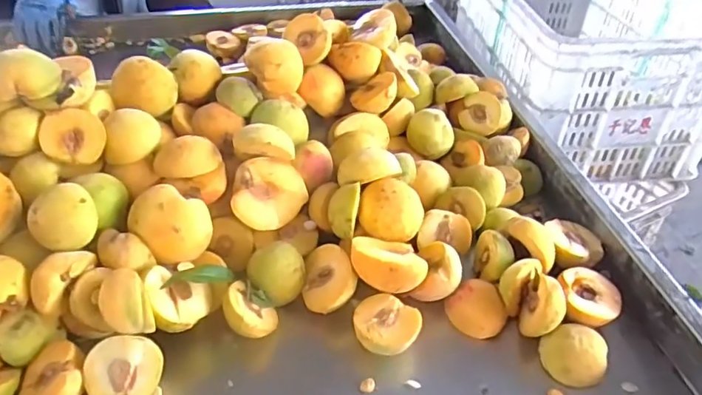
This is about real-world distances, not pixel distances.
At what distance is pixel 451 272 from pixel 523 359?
109 mm

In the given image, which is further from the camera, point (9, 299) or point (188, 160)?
point (188, 160)

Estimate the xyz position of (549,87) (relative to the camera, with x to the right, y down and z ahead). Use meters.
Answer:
(0.310, -0.171, 0.833)

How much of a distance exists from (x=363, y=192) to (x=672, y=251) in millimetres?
980

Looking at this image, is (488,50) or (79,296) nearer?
(79,296)

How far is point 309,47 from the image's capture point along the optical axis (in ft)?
2.29

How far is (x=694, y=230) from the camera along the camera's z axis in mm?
1294

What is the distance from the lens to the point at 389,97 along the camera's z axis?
2.271 feet

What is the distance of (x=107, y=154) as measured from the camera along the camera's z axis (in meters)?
0.58

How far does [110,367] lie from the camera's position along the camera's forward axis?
18.63 inches

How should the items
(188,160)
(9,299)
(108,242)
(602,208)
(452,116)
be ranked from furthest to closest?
1. (452,116)
2. (602,208)
3. (188,160)
4. (108,242)
5. (9,299)

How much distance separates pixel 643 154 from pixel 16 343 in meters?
0.96

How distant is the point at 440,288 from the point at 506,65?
58.4 cm

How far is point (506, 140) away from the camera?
2.401ft

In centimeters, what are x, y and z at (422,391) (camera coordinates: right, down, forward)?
(6.6, 17.9, 49.4)

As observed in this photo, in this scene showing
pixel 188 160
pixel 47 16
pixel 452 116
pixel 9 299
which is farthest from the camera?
pixel 47 16

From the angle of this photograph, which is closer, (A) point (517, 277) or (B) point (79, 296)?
(B) point (79, 296)

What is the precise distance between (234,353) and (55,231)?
20.7 centimetres

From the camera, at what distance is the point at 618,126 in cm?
89.6

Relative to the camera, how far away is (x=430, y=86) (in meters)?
0.79

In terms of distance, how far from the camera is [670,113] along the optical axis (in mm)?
883

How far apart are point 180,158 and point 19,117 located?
0.535 ft

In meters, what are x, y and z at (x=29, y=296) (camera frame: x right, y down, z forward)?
(-0.294, 0.091, 0.488)
